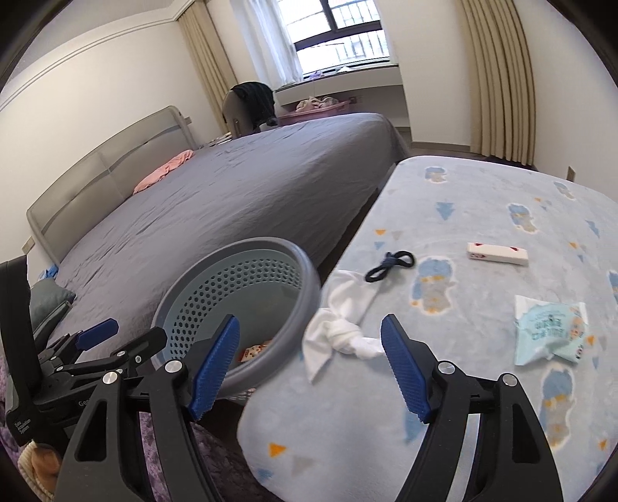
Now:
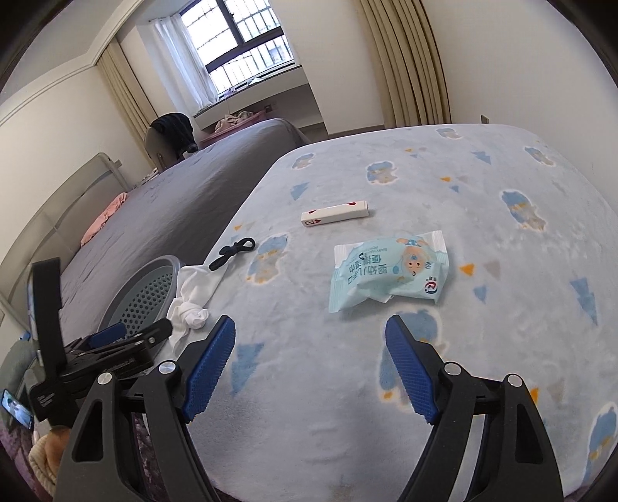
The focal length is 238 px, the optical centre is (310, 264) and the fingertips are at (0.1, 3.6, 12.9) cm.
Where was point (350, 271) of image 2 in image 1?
[535, 327]
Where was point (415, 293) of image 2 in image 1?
[569, 356]
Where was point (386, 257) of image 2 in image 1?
[564, 323]
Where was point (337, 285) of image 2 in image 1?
[521, 338]
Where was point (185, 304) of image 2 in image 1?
[343, 323]
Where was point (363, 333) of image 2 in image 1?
[530, 384]
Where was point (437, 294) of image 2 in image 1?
[580, 360]
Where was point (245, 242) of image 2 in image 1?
[402, 255]
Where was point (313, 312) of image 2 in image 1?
[491, 360]
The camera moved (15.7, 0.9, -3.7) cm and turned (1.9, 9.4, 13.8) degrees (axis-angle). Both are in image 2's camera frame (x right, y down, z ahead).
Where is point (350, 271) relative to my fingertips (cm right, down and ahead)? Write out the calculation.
In image 1: (535, 327)
Lens distortion: too large to triangulate
Depth ≈ 20.7 cm
Right of the camera = (x - centre x) × depth / focal length = (350 - 310) × 20.7 / 238 = 3.5 cm
Down from the camera = (y - centre y) × depth / focal length = (271 - 264) × 20.7 / 238 = 0.6 cm
From the fingertips = (right, down, depth) - fingertips = (3.5, 0.6, 20.7) - (0.1, 3.6, 12.9) = (3.4, -3.0, 7.8) cm
Between the fingers? no
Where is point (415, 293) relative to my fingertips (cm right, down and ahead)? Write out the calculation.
In image 1: (569, 356)
Lens distortion: too large to triangulate
Depth ≈ 18.2 cm
Right of the camera ≈ 8.6 cm
Down from the camera ≈ 2.4 cm
From the fingertips = (right, down, depth) - fingertips = (8.6, 2.4, 18.2) - (0.1, 3.6, 12.9) = (8.5, -1.2, 5.3) cm
Between the fingers? no
